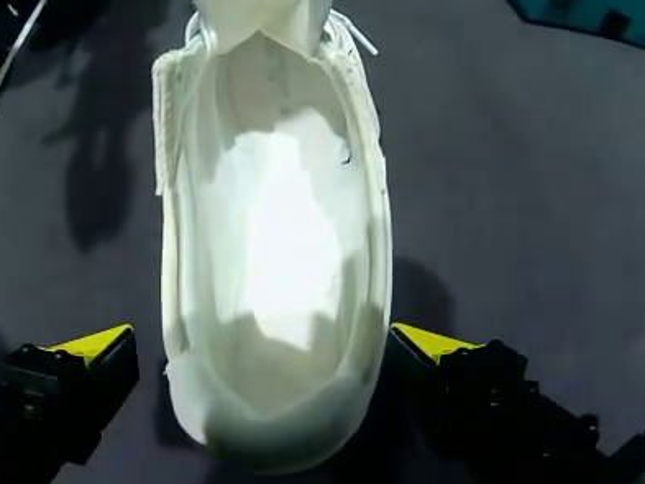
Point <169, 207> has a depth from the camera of 10.5 cm.
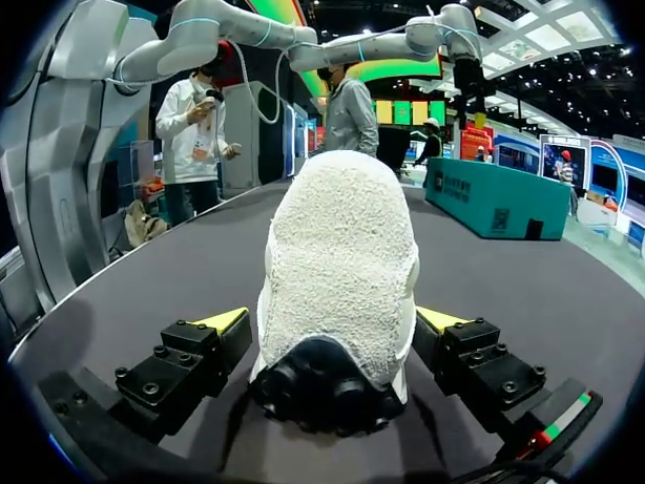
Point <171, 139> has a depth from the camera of 87.3 cm.
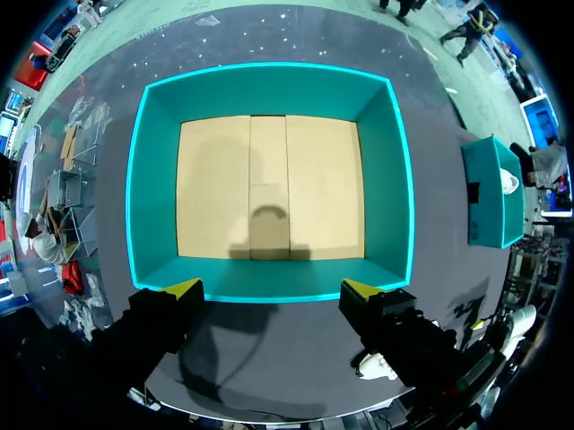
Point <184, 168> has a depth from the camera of 31.9 cm.
